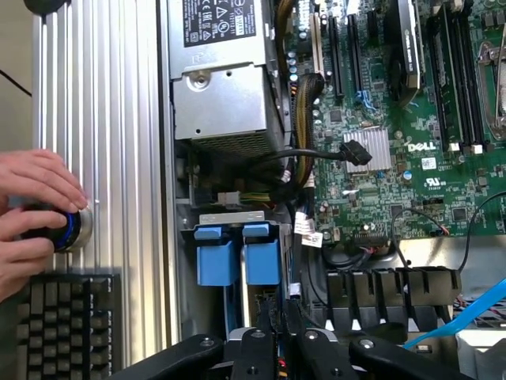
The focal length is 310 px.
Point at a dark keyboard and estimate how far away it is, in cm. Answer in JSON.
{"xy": [69, 328], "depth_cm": 35.7}
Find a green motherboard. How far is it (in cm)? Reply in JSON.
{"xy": [425, 177], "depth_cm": 31.7}
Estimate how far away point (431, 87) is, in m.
0.322
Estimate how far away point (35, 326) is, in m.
0.366
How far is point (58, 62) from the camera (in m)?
0.439
